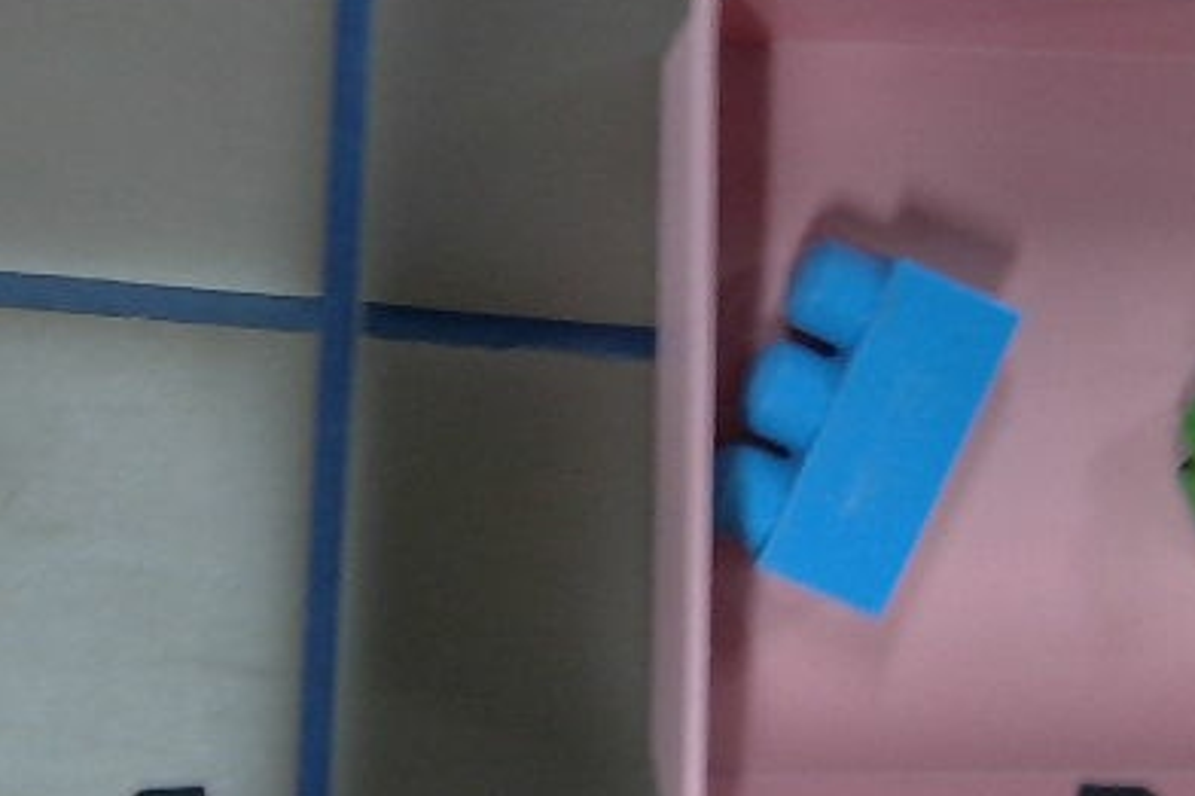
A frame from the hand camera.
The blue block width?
6.1 centimeters.

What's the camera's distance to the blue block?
38.6 centimeters.

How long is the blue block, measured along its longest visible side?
9.3 centimeters.

